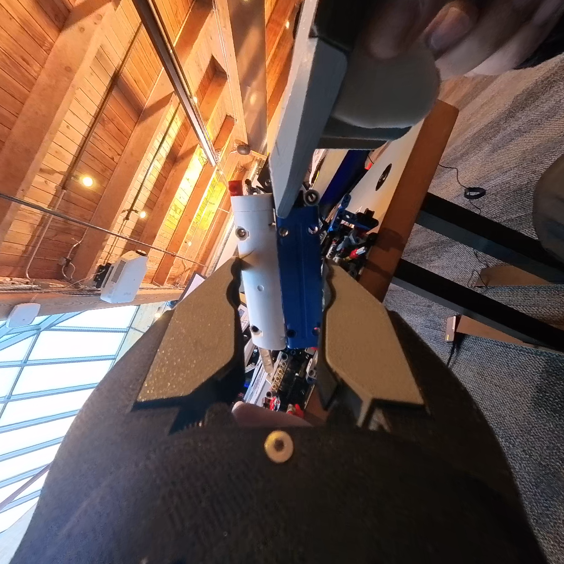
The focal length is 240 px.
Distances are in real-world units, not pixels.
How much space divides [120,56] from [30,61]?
1.054 meters

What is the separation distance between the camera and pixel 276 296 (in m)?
0.142

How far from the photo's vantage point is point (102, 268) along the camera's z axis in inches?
125.63

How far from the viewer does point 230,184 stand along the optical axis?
0.403 ft

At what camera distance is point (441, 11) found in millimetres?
95

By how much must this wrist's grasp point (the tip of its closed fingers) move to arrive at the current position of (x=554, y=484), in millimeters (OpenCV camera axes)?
(612, 470, 380)

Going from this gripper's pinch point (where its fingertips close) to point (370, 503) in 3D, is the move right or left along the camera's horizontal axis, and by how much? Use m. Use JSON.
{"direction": "right", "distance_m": 0.016}

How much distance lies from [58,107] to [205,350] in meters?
3.338

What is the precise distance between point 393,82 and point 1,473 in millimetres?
8662

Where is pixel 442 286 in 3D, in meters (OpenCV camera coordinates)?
(0.403, 0.011, 0.595)

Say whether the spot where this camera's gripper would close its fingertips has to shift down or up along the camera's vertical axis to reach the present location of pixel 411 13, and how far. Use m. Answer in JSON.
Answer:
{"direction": "up", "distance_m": 0.075}

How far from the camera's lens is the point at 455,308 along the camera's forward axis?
643 mm

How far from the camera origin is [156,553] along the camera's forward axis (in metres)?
0.038

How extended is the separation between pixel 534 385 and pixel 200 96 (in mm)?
6019

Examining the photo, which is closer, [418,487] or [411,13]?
[418,487]

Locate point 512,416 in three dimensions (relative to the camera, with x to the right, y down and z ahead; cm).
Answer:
(64.1, 37.2, 65.7)

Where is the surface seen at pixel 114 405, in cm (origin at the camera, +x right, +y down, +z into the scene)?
(-4.3, 3.2, 6.1)

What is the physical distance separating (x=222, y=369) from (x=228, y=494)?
0.031 metres

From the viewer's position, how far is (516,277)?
2.604 ft

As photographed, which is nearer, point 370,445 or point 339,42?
point 370,445

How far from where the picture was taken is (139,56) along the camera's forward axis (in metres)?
3.043

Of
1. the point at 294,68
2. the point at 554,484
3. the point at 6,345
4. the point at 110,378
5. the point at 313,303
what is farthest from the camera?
the point at 6,345

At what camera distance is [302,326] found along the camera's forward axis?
0.493 feet

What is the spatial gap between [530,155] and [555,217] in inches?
45.75

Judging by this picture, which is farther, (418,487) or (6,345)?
(6,345)

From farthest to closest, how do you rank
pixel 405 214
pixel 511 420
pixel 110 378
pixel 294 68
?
1. pixel 511 420
2. pixel 405 214
3. pixel 294 68
4. pixel 110 378

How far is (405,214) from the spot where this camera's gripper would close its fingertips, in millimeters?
166
